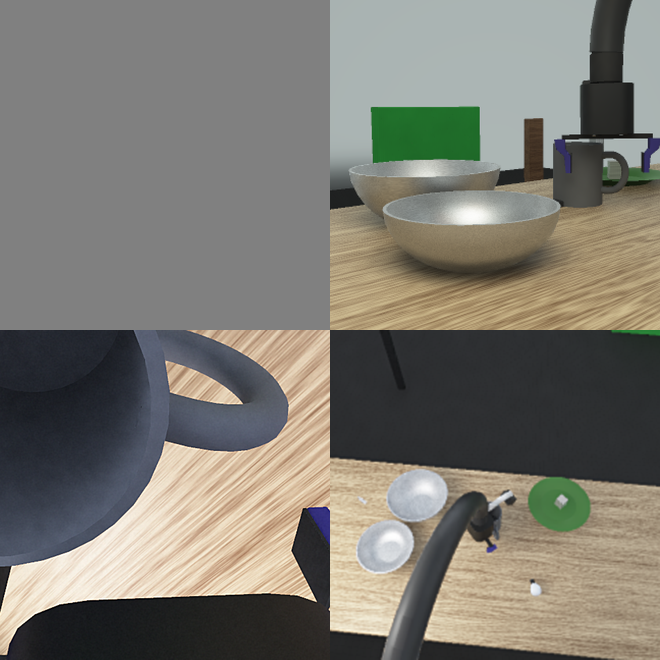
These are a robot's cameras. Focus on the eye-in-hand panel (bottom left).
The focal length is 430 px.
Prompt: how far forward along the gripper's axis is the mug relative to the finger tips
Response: 0.018 m

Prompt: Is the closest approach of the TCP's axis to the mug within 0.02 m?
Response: no

